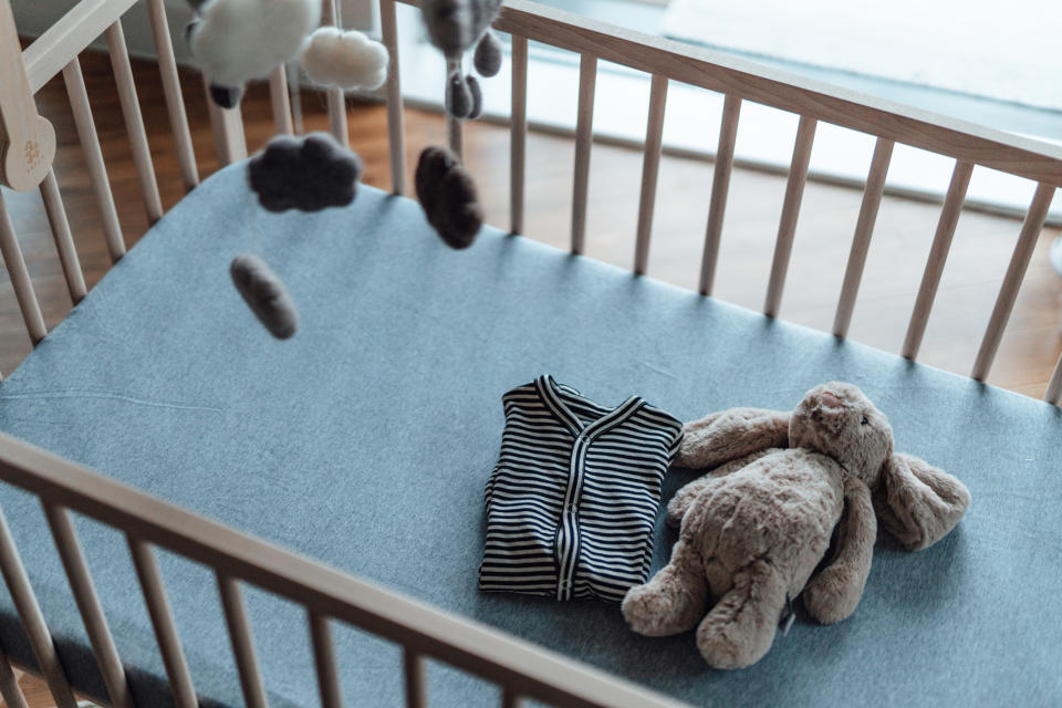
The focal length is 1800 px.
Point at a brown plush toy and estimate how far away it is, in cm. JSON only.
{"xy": [785, 522], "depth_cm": 155.1}
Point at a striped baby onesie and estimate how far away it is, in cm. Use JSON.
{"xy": [574, 493], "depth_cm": 166.8}
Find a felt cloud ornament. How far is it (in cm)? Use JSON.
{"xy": [304, 174], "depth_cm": 130.7}
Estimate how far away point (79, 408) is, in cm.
177.2
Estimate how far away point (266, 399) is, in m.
1.796
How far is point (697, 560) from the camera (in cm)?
158.2
